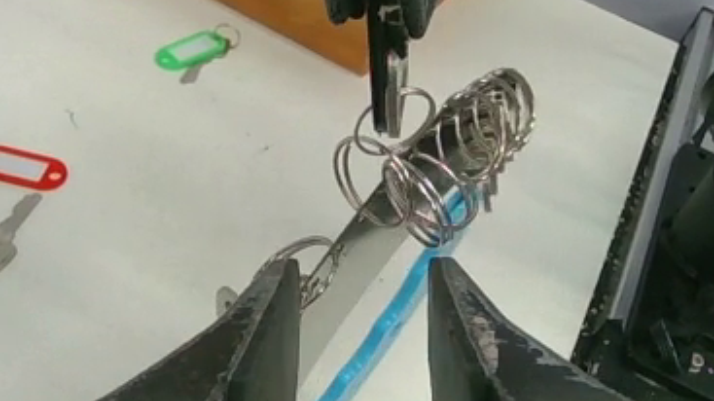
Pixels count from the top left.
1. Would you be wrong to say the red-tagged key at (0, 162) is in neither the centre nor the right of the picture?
no
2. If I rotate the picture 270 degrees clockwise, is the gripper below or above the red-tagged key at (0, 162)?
above
